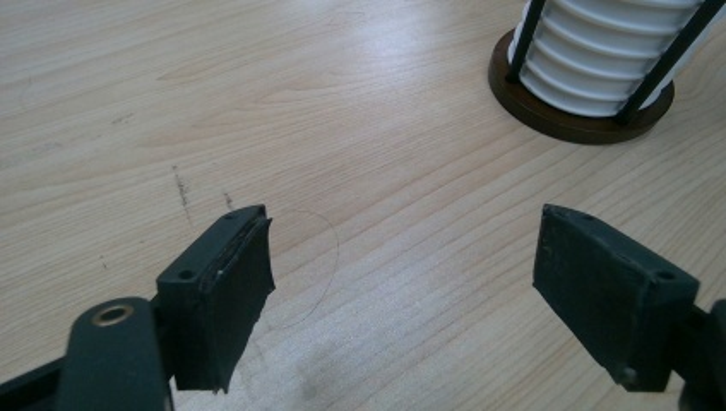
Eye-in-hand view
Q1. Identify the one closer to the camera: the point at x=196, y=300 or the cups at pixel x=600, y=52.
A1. point at x=196, y=300

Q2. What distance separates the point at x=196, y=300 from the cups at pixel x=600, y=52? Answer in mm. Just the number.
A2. 204

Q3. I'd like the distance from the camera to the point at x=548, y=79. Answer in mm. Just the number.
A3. 203

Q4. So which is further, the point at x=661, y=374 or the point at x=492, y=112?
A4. point at x=492, y=112

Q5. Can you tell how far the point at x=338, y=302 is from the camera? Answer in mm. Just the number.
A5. 164

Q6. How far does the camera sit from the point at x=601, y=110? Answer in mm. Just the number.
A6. 203

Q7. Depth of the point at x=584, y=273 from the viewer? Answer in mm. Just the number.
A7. 81

